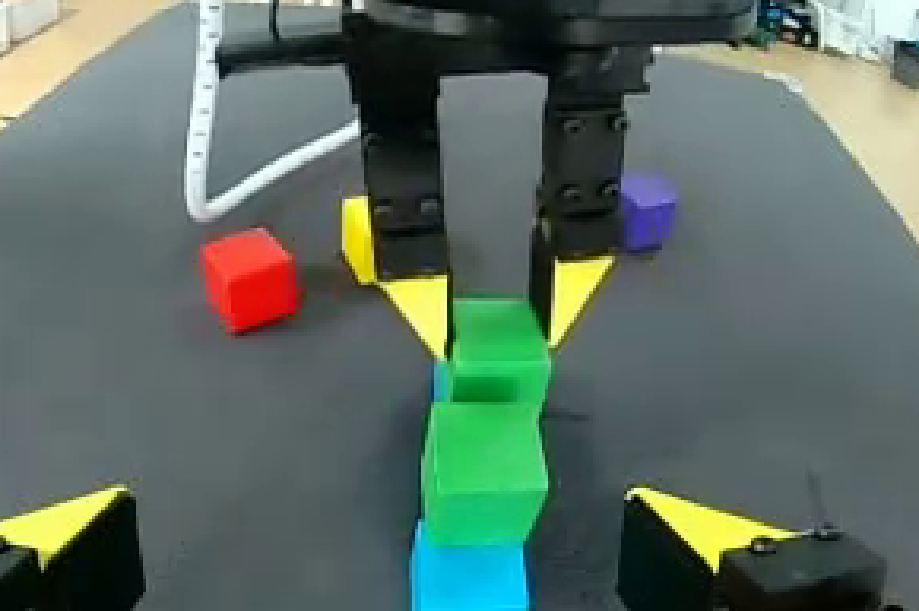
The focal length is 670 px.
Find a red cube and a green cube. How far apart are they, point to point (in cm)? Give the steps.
Red cube: pixel (251, 280), depth ≈ 27.4 cm
Green cube: pixel (486, 454), depth ≈ 17.3 cm
Gap across the image ≈ 9.5 cm
Depth gap = 27.4 - 17.3 = 10.1 cm
Distance = sqrt(gap across the image^2 + depth gap^2) = sqrt(9.5^2 + 10.1^2) = 13.9 cm
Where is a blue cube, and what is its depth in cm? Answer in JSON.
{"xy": [470, 590], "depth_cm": 16.9}
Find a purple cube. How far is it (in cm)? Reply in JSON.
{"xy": [648, 194], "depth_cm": 34.5}
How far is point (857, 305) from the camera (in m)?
0.326
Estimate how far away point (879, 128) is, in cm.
267.3
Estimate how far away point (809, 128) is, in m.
0.523
